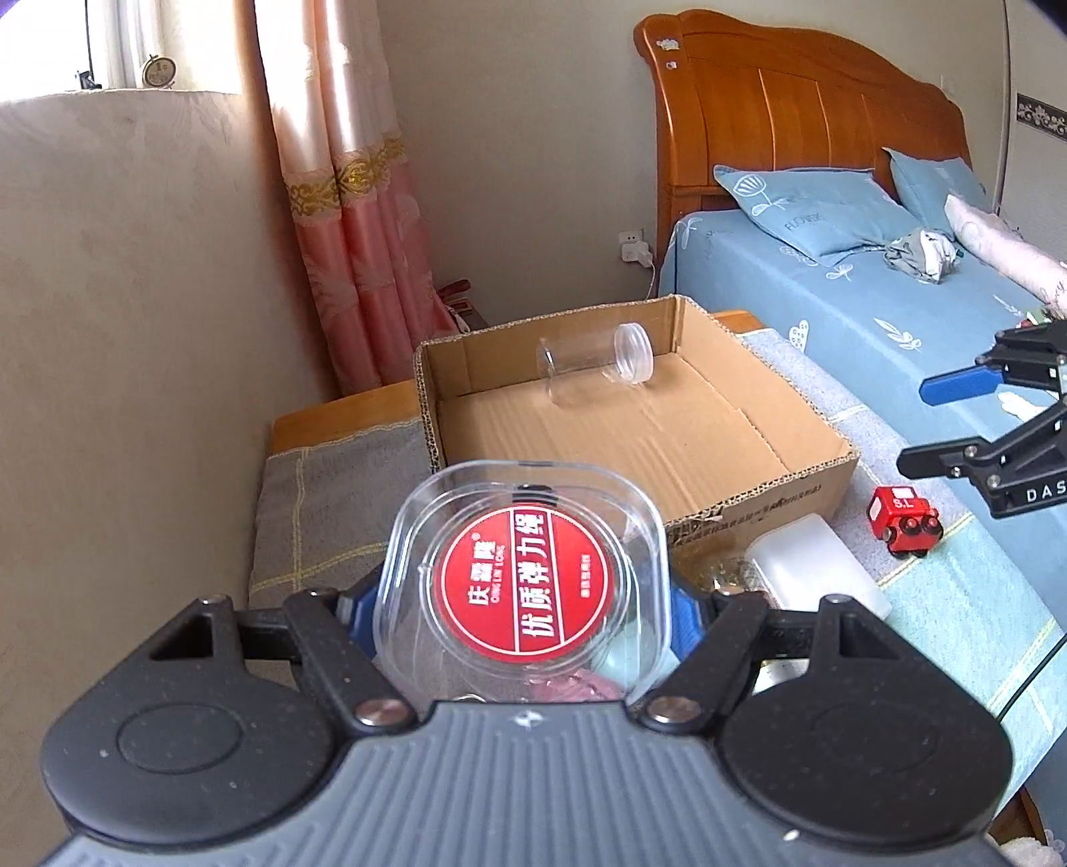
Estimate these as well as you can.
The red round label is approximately 4 cm in width.
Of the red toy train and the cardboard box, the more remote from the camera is the cardboard box.
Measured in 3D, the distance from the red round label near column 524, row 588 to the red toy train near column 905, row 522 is 30 cm.
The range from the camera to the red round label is 12 cm.
